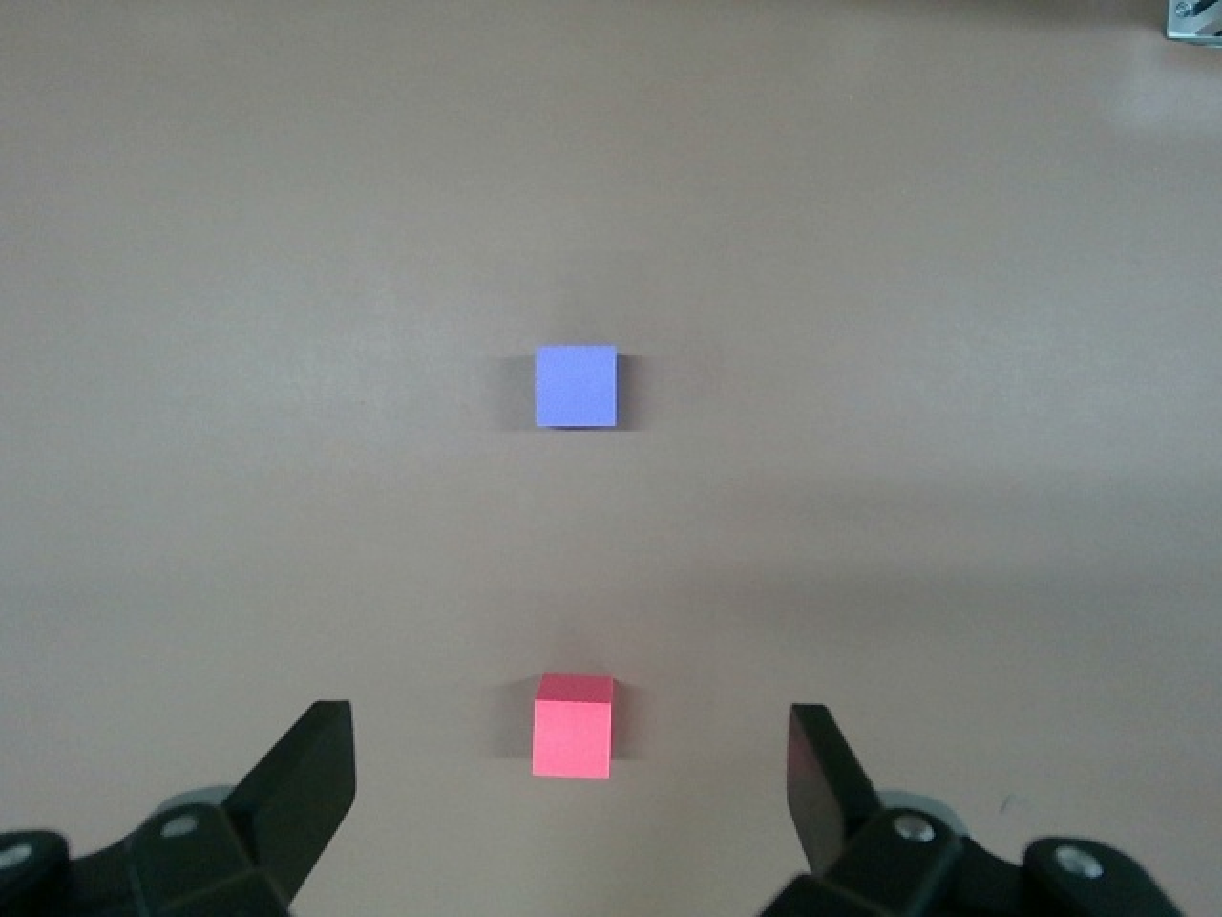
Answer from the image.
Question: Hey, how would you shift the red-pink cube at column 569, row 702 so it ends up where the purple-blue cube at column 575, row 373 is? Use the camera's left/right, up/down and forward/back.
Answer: Right by 6 mm; up by 255 mm; back by 20 mm.

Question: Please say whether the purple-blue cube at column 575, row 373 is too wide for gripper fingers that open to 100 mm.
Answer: No.

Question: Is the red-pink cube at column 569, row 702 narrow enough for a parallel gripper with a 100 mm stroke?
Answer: Yes.

